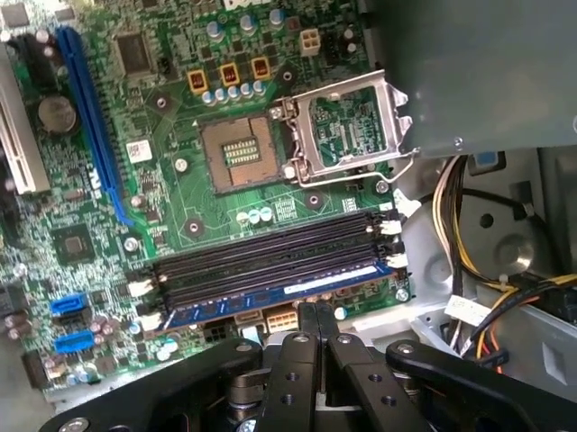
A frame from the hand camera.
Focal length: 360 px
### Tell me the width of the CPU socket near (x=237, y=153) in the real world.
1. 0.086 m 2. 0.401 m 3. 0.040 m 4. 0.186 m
3

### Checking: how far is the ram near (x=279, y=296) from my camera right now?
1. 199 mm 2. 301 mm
1

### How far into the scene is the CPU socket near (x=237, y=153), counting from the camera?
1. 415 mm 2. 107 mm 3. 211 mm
3

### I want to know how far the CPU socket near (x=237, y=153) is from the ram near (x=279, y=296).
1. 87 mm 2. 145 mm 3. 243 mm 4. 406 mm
1

